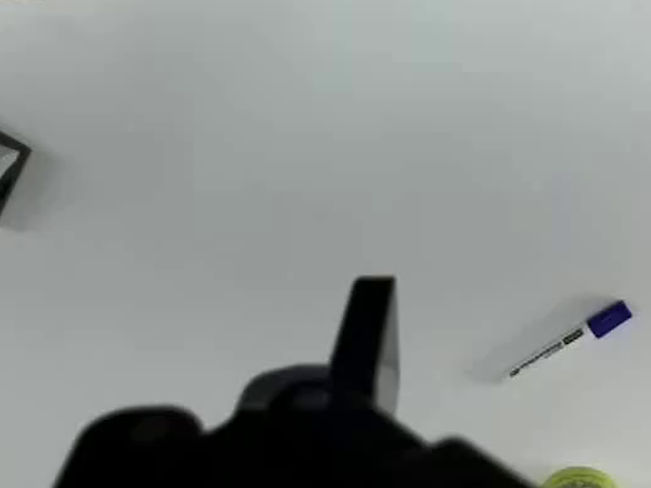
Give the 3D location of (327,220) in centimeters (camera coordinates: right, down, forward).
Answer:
(0.3, -2.1, 80.9)

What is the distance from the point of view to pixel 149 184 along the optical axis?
32.81 inches

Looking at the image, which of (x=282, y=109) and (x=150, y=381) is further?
(x=150, y=381)

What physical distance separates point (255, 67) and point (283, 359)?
262 mm

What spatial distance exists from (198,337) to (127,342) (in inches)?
2.57

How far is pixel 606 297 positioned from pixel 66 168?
48.7 cm

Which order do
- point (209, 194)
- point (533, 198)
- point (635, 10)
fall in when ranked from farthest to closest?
point (209, 194), point (533, 198), point (635, 10)

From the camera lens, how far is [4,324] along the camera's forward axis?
2.927 feet

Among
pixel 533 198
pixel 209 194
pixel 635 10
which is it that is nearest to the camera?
pixel 635 10

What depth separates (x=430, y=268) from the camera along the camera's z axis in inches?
31.54

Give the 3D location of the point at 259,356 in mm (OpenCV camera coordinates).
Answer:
(-57, 102, 852)

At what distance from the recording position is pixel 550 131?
0.752 metres

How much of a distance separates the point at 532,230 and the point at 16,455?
0.527 m

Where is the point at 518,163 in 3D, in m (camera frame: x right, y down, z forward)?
(0.165, -0.069, 0.764)

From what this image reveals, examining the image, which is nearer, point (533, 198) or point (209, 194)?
point (533, 198)

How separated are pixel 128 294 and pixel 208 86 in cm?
20.4

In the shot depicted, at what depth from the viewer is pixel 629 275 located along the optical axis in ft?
2.517

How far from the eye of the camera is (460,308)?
80.4 cm

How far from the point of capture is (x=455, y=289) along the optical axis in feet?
2.627

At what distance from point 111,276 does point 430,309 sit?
287 millimetres

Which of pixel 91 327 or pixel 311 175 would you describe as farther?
pixel 91 327

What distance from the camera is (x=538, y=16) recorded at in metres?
0.733

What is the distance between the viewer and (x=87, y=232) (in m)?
0.855
